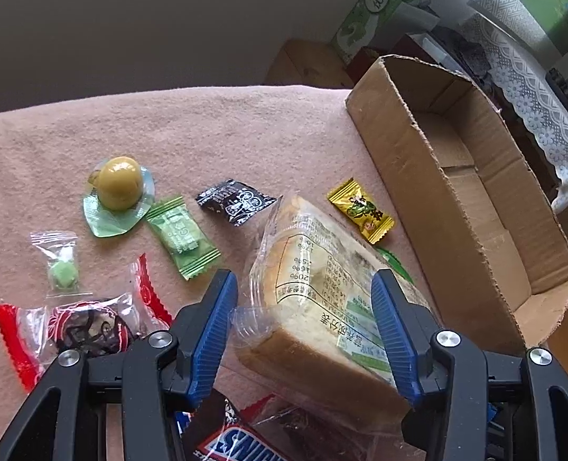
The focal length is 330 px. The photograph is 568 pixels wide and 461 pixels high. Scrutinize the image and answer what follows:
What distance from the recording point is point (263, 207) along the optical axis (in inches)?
7.52

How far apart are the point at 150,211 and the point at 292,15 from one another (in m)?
0.69

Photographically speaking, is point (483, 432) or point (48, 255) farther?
point (48, 255)

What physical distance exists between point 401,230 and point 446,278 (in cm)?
5.2

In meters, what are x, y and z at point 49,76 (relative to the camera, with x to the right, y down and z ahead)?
(-0.496, -0.296, 0.489)

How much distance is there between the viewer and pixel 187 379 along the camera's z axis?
72 millimetres

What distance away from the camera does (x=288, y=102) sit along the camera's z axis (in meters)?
0.25

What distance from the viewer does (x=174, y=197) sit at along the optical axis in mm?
176

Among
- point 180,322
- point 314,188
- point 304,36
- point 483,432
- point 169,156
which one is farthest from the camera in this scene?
point 304,36

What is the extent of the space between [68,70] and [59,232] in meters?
0.59

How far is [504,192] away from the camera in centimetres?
29.1

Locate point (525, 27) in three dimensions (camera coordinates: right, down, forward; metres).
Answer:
(1.045, -0.852, 0.904)

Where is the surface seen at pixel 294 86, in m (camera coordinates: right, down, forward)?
(0.008, -0.124, 0.262)

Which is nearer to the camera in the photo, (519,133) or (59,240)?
(59,240)

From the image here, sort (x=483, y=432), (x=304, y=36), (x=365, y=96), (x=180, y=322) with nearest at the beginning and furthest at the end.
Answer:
(x=483, y=432), (x=180, y=322), (x=365, y=96), (x=304, y=36)

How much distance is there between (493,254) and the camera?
267 mm

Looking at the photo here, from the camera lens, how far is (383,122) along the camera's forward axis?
0.760 feet

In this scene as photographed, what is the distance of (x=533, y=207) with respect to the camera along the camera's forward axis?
26.6cm

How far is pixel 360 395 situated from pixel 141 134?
7.19 inches

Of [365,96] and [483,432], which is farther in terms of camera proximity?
[365,96]

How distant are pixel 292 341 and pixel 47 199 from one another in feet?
0.49

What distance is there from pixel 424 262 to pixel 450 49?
855 mm

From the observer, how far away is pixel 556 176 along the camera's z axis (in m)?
0.77
